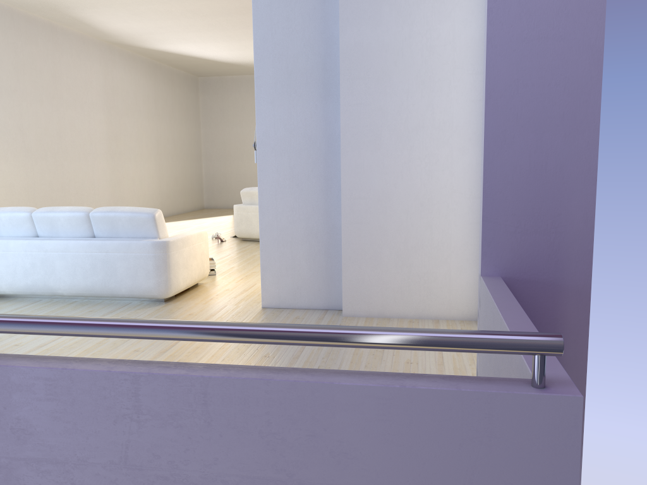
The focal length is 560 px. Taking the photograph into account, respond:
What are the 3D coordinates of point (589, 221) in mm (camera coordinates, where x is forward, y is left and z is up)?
(2085, -989, 79)

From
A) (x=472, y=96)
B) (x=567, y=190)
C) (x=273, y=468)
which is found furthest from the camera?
(x=472, y=96)

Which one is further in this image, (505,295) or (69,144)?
(69,144)

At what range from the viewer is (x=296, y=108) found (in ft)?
14.8

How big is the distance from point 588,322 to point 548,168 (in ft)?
2.00

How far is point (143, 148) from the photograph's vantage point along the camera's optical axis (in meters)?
12.2

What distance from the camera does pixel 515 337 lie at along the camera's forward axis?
1.09 m

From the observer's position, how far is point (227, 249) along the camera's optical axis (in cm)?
815

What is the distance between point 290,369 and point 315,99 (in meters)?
3.54

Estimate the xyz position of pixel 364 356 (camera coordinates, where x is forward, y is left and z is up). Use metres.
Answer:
(3.55, -0.26, -0.72)

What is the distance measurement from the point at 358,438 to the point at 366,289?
10.7ft

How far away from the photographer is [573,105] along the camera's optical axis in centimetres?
204

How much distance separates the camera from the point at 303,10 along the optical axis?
4386mm

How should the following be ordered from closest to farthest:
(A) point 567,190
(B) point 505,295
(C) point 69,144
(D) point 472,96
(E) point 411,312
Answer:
(B) point 505,295, (A) point 567,190, (D) point 472,96, (E) point 411,312, (C) point 69,144

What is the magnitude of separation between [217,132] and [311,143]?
37.4 feet

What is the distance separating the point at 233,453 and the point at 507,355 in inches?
29.8

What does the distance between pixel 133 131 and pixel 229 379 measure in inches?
457

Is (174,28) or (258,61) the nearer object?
(258,61)

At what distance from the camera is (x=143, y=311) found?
4755 millimetres

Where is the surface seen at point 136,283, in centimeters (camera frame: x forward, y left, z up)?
(495, 165, -36)

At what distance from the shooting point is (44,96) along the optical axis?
9.02 metres

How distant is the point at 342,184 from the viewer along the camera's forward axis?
4333 millimetres

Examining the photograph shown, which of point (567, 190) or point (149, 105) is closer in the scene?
point (567, 190)
